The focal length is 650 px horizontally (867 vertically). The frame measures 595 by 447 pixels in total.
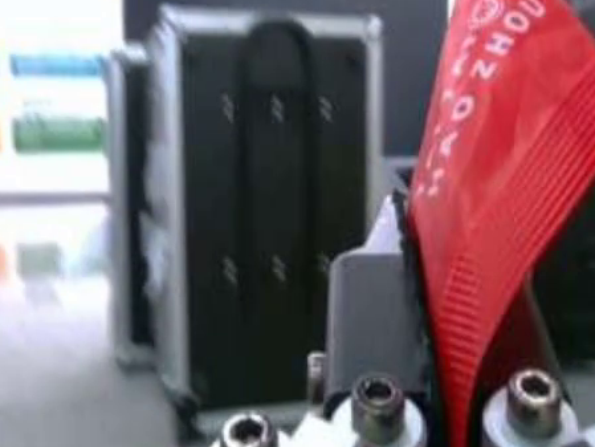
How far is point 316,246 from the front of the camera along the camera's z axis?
5.134 feet

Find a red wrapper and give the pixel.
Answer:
(501,149)

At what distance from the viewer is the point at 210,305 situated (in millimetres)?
1518

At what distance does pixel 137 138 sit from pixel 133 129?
0.023 meters

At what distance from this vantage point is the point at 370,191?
62.37 inches

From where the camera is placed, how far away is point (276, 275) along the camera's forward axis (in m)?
1.548

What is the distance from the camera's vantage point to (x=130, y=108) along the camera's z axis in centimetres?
192.1

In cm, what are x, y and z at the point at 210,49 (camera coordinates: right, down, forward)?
(-18.8, -28.4, 143.9)

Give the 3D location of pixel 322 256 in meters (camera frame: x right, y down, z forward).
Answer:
(0.065, 0.062, 1.569)

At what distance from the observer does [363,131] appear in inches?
61.47

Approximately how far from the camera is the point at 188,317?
1.510m

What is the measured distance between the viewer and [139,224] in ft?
6.457
